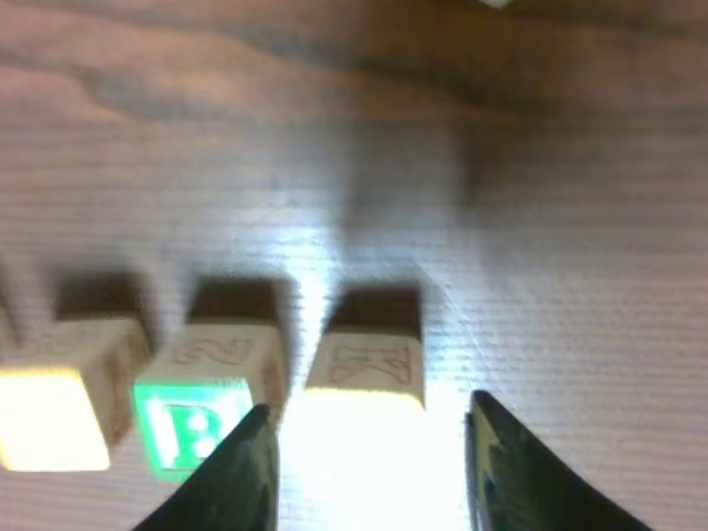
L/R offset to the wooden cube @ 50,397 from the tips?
Something like 3.0 inches to the left.
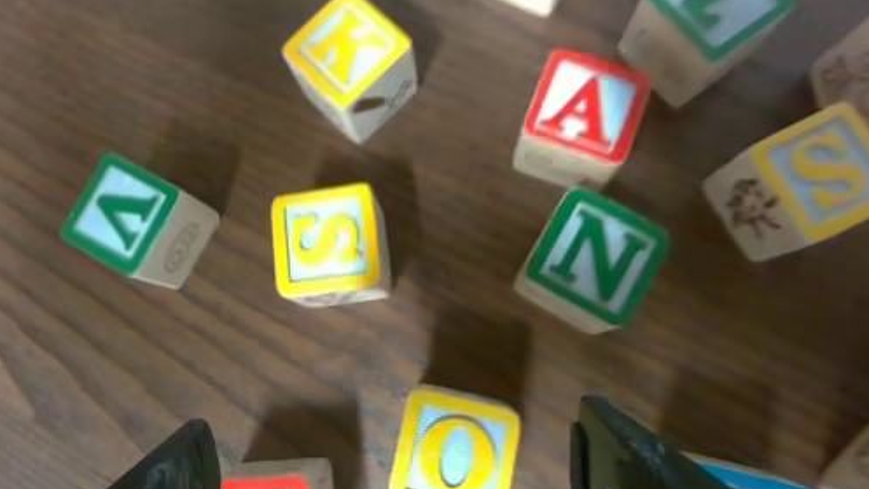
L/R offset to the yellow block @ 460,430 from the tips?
Something like 0.8 inches to the right.
